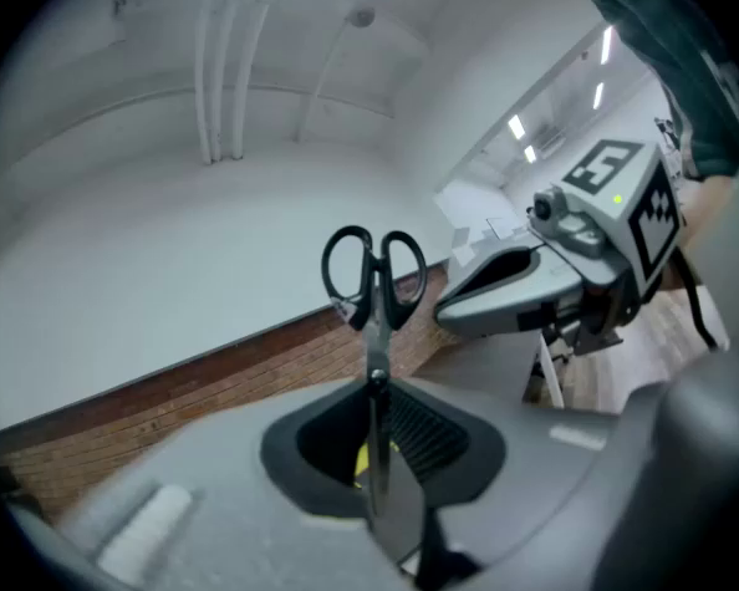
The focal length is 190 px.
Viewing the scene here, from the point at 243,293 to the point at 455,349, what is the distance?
4.658 feet

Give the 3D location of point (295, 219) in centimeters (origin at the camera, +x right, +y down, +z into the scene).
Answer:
(-50.8, -51.8, 118.1)

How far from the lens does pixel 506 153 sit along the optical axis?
3.440m

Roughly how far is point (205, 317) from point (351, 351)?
84.1 centimetres

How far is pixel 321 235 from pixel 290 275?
1.240 feet

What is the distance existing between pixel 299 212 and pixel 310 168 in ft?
1.907

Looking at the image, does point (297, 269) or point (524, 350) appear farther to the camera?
point (297, 269)

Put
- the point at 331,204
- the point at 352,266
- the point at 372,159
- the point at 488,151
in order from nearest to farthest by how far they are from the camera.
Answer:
the point at 352,266 < the point at 331,204 < the point at 372,159 < the point at 488,151

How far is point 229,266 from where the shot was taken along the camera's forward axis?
2.898ft

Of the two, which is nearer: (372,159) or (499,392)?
(499,392)

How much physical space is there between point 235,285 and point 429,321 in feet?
4.737

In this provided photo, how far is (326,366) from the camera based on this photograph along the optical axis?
3.518ft

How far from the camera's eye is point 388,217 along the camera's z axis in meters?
1.645

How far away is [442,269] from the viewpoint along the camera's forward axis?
194.9cm

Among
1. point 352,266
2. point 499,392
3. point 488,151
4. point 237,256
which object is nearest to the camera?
point 499,392

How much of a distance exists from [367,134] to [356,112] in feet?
1.224

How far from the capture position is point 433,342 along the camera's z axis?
1.510 metres

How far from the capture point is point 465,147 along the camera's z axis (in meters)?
1.364

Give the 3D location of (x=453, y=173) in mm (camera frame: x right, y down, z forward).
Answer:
(875, -1260, 1641)

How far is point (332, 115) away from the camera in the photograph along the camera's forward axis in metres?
1.436

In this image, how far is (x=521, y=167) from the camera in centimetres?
411.6

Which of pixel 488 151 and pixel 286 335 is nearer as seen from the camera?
pixel 286 335

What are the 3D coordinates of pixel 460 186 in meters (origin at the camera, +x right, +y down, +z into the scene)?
(1.849, -2.195, 3.231)
